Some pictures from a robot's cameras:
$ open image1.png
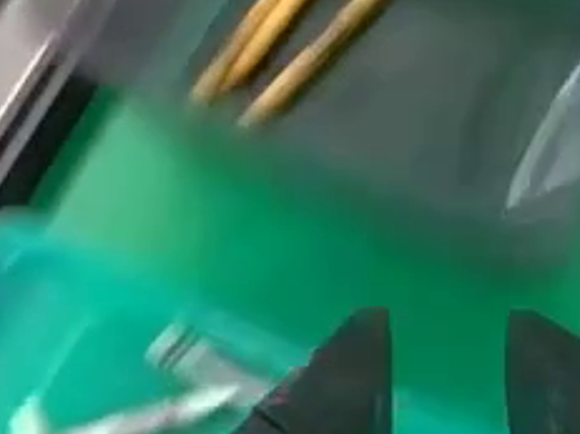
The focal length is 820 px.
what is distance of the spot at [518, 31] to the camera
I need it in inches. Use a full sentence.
From the viewpoint of this photo, the spot at [518, 31] is 12.1 in away.
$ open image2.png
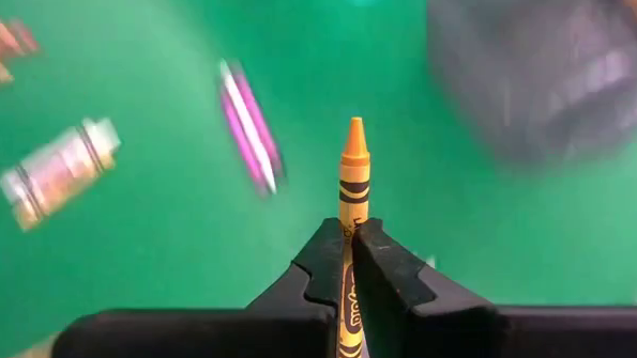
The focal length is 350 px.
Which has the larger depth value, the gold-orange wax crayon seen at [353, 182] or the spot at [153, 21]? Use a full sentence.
Depth comparison of the gold-orange wax crayon seen at [353, 182] and the spot at [153, 21]: the farther is the spot at [153, 21].
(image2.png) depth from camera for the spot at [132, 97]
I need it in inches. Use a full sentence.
The distance from the camera to the spot at [132, 97] is 11.5 in.
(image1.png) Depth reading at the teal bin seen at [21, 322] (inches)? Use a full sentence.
The teal bin seen at [21, 322] has a depth from the camera of 11.9 in.
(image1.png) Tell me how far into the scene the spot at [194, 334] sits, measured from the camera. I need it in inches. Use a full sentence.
Measured from the camera, the spot at [194, 334] is 11.7 in away.
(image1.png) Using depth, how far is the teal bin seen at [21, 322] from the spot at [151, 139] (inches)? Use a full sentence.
Going straight from the teal bin seen at [21, 322] to the spot at [151, 139] covers 3.6 in.
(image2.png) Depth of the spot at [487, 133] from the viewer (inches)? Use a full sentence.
From the lens, the spot at [487, 133] is about 9.4 in away.
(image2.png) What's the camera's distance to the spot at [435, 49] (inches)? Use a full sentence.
The camera is separated from the spot at [435, 49] by 10.2 in.
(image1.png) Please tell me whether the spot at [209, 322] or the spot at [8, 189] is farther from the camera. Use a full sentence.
Of the spot at [209, 322] and the spot at [8, 189], the one farther from the camera is the spot at [8, 189].
